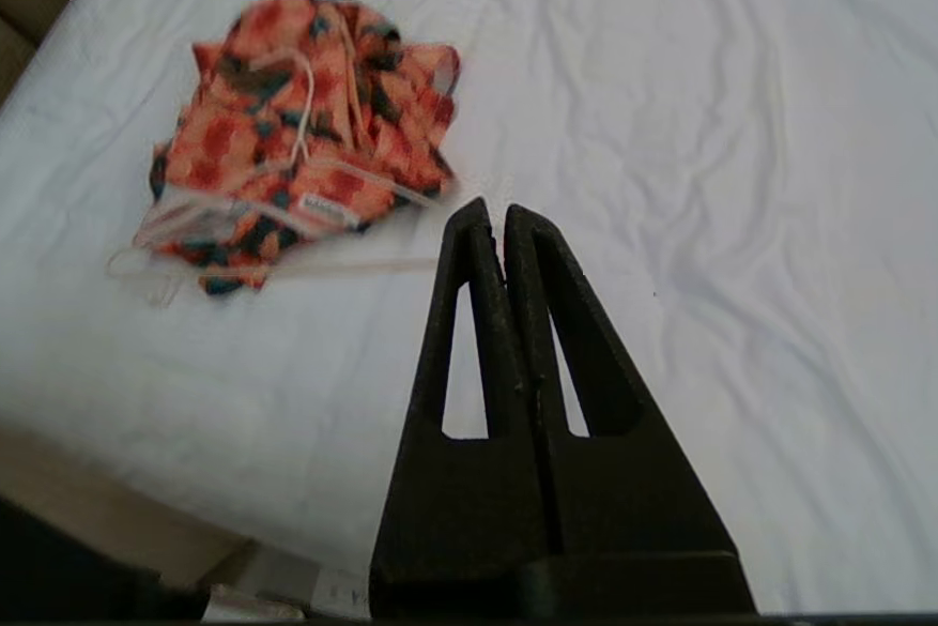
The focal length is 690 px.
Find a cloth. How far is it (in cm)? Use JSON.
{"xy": [254, 199], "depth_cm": 67.8}
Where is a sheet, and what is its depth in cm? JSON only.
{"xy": [790, 87], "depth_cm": 65.5}
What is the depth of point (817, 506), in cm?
51.1
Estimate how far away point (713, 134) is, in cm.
65.5
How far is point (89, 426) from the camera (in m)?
0.693
